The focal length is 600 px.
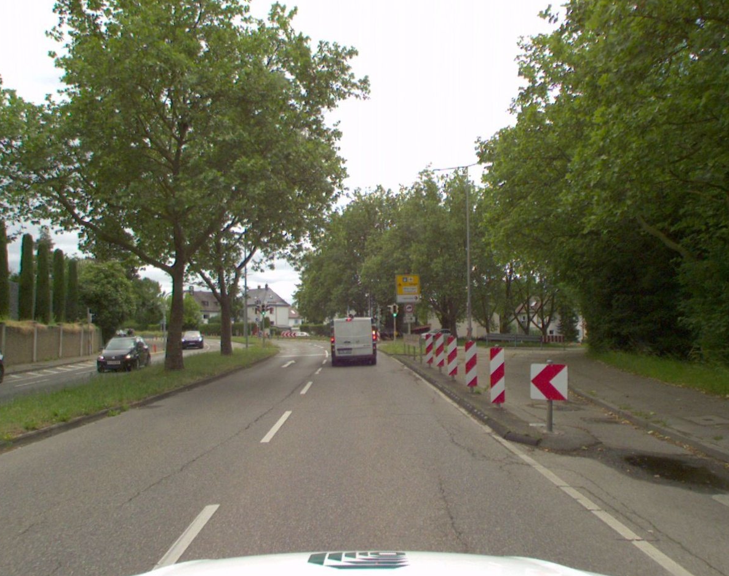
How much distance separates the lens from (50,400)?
1080cm

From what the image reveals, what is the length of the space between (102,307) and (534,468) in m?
49.8

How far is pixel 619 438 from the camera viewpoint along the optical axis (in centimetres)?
832

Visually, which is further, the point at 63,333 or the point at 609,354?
the point at 63,333

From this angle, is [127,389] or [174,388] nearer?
[127,389]

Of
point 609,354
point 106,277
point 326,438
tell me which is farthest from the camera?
point 106,277

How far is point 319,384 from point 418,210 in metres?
45.6

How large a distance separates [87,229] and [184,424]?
1524cm

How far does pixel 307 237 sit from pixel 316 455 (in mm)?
26187

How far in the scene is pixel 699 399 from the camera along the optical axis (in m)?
11.1

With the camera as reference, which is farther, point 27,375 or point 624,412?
point 27,375

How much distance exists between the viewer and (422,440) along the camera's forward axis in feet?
26.1

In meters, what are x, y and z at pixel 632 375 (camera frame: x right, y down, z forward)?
(7.34, 2.40, 16.56)

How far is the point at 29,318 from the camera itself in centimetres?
3766

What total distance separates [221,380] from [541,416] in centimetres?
1181

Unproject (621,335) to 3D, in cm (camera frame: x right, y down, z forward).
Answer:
(1003, 190, 2376)

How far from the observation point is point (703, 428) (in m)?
8.33

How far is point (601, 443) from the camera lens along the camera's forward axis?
26.6 feet

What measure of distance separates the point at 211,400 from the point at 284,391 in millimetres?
2164

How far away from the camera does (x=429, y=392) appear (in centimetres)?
1382

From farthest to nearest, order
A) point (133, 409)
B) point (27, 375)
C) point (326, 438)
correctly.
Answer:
point (27, 375)
point (133, 409)
point (326, 438)

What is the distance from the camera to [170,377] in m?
17.6

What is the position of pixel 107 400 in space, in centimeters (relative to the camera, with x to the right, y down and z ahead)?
(-528, 228, 1192)
